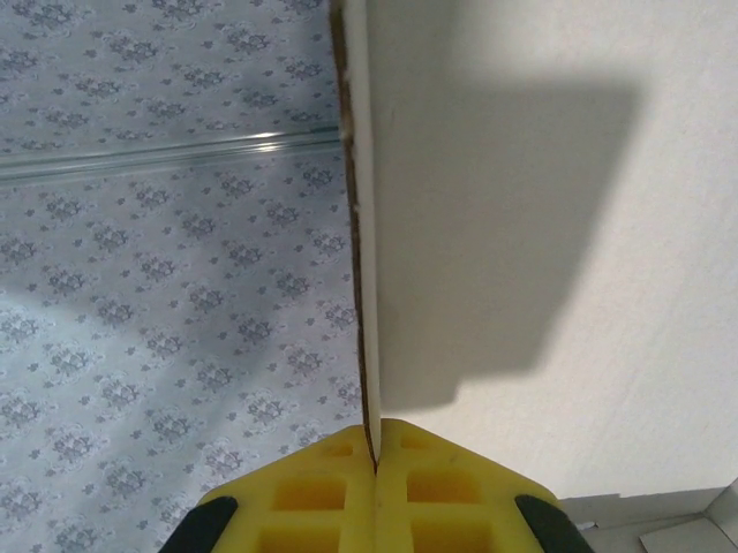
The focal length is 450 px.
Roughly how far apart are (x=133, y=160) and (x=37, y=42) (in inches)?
8.91

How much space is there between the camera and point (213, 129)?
2.272ft

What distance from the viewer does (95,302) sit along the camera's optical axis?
0.651 m

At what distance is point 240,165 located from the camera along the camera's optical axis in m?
0.726

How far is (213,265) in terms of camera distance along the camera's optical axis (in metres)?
0.683

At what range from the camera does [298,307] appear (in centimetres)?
68.1

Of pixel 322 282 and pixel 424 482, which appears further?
pixel 322 282

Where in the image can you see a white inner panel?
[542, 230]

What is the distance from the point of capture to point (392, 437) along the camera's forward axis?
8.3cm

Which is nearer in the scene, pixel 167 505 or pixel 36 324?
pixel 167 505

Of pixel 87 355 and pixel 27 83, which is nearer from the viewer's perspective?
pixel 27 83

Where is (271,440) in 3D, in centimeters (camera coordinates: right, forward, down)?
(-13.9, 63.1, 23.0)

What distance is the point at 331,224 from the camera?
28.30 inches

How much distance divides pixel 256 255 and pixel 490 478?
25.88 inches

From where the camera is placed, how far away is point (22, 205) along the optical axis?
26.50 inches

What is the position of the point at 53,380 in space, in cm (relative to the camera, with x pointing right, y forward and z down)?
(-44.1, 62.0, 14.4)

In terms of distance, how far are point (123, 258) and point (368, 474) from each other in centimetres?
70.7

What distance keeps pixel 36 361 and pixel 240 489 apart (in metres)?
0.719
